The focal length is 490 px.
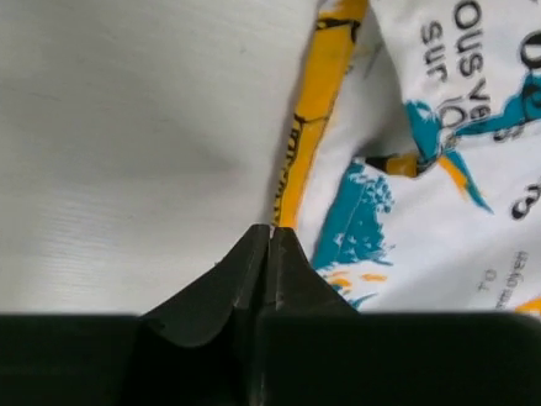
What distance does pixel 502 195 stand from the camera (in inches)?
7.27

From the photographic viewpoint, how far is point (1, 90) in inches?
5.21

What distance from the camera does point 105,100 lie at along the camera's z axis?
0.461 ft

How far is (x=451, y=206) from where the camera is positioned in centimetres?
18.4

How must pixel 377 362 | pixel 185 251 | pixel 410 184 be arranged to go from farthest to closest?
pixel 185 251 > pixel 410 184 > pixel 377 362

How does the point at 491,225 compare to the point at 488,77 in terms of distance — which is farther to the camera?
the point at 491,225

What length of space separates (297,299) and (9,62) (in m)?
0.10

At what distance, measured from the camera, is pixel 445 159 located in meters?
0.17

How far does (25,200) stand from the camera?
16.5 cm

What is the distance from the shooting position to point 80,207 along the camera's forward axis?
6.79 inches

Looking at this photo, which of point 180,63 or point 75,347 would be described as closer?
point 75,347

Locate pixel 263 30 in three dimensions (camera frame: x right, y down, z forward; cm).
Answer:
(-0.2, -4.8, 13.2)

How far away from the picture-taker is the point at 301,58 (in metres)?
0.14

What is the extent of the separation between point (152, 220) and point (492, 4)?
5.25 inches

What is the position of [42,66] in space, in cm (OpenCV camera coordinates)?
(-6.1, -3.6, 12.9)

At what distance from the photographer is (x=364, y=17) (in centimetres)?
13.2

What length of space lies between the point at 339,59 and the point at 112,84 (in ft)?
0.21

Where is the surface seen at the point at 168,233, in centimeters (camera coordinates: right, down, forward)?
(-4.0, 1.2, 19.3)

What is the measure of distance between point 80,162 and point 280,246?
76mm

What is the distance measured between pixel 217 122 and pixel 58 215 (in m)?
0.07

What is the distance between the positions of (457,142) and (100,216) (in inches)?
4.90

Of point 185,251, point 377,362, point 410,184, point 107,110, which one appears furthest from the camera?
point 185,251

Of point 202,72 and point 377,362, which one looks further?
point 202,72
